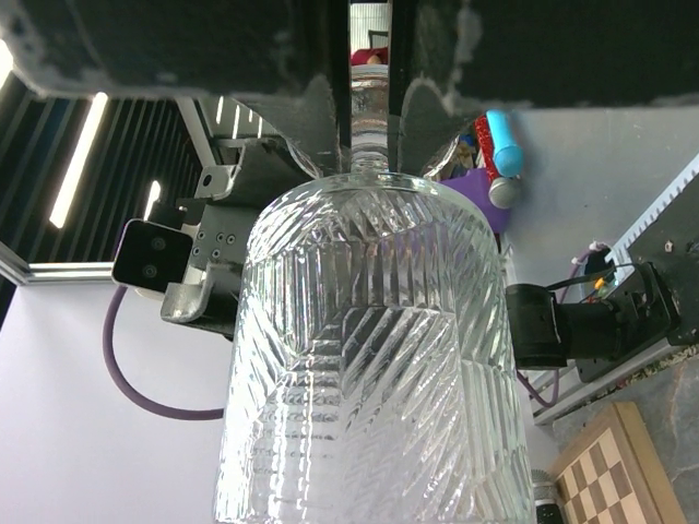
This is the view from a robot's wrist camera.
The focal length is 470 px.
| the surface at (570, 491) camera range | 23.1 inches |
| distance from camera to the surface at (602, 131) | 21.3 inches |
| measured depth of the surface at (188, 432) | 30.1 inches |
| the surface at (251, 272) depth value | 4.2 inches |
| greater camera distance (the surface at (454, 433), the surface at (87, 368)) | the surface at (87, 368) |
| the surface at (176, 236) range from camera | 12.1 inches |
